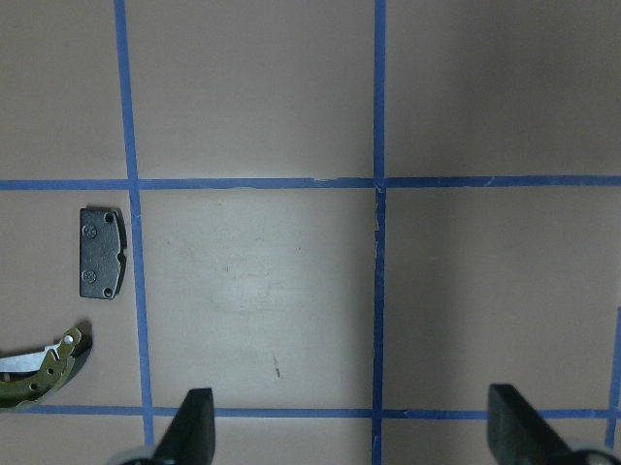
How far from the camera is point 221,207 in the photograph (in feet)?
1.45

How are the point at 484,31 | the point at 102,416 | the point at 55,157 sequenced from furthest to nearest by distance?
the point at 102,416, the point at 55,157, the point at 484,31

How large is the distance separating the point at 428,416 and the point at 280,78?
0.37 metres

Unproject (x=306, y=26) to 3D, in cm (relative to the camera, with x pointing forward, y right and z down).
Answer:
(41.3, -0.6, -19.1)

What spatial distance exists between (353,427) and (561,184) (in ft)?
1.05

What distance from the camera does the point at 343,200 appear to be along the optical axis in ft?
1.43

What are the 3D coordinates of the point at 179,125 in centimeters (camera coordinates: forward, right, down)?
(43.0, -12.7, -10.4)

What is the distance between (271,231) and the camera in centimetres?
44.3

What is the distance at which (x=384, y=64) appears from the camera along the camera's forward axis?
0.42 m

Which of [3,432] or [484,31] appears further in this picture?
[3,432]

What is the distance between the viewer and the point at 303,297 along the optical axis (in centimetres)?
45.2

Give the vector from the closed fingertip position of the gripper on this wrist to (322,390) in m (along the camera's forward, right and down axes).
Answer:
(0.306, -0.003, 0.105)

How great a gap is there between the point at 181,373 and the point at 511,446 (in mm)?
400

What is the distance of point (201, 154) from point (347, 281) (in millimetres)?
189

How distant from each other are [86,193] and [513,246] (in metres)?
0.42

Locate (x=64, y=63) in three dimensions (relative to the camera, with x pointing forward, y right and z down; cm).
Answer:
(42.5, -23.5, -16.2)

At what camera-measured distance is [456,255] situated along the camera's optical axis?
440 mm

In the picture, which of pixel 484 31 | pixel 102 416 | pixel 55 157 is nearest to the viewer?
pixel 484 31

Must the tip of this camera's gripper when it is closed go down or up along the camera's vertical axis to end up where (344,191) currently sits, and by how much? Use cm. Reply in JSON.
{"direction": "up", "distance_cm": 9.9}

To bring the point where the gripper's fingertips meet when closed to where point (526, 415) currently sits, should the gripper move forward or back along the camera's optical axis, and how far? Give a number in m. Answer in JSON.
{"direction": "back", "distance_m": 0.038}

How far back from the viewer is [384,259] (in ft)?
1.45

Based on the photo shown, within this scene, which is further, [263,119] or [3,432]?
[3,432]

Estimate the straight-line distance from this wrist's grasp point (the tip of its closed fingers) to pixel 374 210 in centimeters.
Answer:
29.1

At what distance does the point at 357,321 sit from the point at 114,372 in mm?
259

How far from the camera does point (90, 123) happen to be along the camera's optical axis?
1.419 feet

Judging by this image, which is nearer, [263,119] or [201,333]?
[263,119]

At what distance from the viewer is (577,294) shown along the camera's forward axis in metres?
0.44
